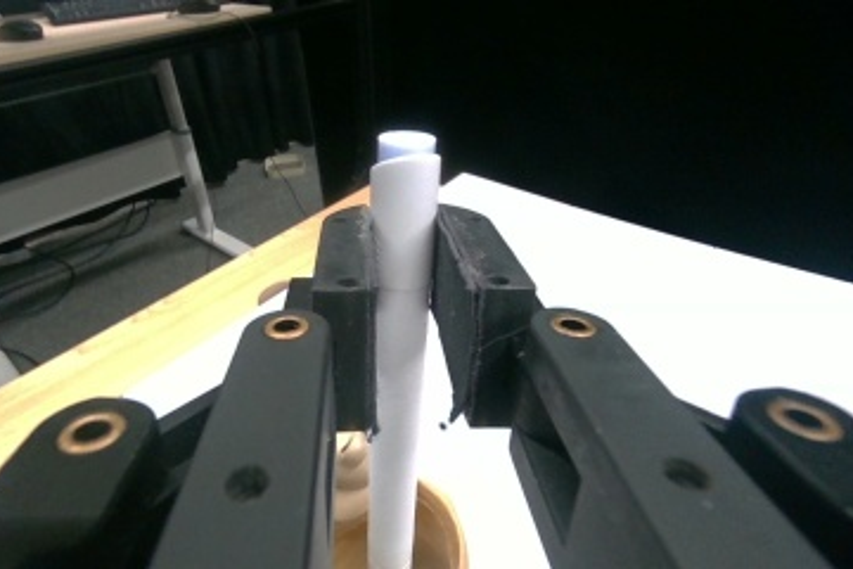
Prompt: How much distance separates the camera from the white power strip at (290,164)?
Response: 233.5 cm

